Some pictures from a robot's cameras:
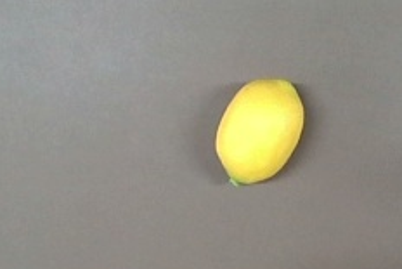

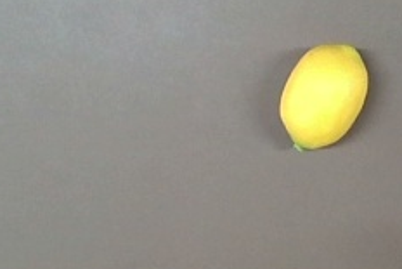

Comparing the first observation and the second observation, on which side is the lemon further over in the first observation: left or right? left
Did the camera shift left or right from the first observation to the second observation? left
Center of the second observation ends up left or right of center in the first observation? left
